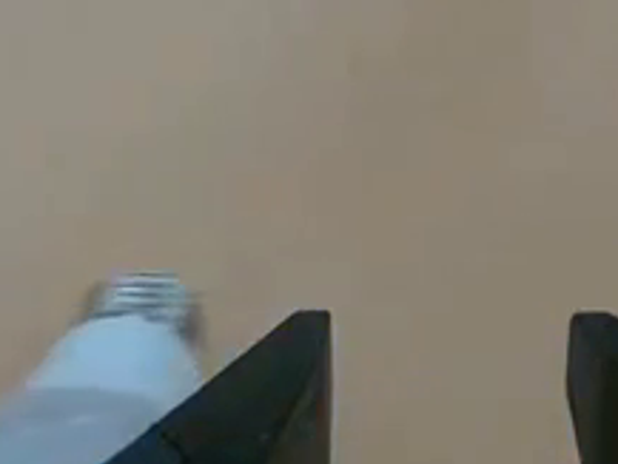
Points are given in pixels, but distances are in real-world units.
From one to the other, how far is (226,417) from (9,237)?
149 millimetres

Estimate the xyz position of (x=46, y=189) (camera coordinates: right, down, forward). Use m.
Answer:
(-0.062, -0.010, 0.225)

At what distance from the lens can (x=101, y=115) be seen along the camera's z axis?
0.804 ft

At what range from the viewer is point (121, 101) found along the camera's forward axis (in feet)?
0.824

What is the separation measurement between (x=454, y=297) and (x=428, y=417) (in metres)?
0.037

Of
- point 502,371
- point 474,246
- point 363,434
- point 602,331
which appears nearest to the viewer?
point 602,331

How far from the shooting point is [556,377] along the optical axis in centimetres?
22.3

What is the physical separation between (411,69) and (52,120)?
0.376 ft

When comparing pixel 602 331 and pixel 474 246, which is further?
pixel 474 246

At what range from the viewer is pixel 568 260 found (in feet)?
0.824

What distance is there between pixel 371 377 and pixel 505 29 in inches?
6.52

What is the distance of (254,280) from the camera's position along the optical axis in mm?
221

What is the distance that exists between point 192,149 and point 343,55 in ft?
0.226

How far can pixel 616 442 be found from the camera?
3.48 inches

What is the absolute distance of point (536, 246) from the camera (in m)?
0.253

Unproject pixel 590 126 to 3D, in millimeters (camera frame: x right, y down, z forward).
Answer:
(93, -35, 298)

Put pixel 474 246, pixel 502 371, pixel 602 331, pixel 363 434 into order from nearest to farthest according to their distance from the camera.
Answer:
pixel 602 331, pixel 363 434, pixel 502 371, pixel 474 246

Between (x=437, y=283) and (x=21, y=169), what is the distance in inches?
4.17

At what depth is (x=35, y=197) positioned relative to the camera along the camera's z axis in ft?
0.727

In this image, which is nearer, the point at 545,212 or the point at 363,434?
the point at 363,434

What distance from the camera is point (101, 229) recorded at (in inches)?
8.67

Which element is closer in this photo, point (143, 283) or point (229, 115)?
point (143, 283)

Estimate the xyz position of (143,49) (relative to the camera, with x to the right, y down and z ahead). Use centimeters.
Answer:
(-4.7, -5.3, 26.7)
